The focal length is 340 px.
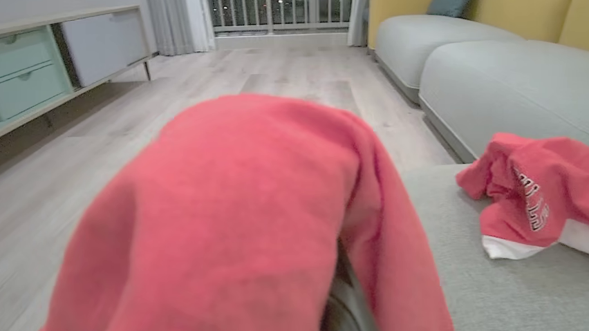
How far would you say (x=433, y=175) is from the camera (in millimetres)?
499

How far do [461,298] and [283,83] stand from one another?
234.9cm

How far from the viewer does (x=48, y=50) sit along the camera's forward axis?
1678mm

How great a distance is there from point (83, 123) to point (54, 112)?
14.30 inches

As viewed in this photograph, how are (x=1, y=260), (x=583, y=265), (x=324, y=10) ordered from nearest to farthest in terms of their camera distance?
(x=583, y=265) → (x=1, y=260) → (x=324, y=10)

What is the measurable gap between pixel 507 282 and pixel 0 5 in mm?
2434

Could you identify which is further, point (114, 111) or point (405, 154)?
point (114, 111)

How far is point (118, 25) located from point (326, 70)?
150.8cm

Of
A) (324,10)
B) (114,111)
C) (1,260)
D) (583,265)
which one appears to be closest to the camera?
(583,265)

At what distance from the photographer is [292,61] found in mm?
3231

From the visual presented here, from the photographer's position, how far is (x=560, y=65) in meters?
1.005

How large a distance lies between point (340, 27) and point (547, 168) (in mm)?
4307

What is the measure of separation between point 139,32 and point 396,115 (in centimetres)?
193.7

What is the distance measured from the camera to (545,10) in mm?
1647

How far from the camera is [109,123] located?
1.948 meters

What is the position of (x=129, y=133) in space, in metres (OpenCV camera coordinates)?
(-0.836, -0.162, 1.790)

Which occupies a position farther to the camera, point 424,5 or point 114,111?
point 424,5

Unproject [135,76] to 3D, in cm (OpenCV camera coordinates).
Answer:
(-133.6, -74.7, 298.7)

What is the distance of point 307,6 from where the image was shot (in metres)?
4.185

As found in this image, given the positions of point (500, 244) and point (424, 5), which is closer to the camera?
point (500, 244)

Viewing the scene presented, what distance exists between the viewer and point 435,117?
149.7 centimetres

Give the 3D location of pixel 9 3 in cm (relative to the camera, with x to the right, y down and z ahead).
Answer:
(-149.2, -84.7, 183.9)

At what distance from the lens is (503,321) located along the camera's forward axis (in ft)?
0.888
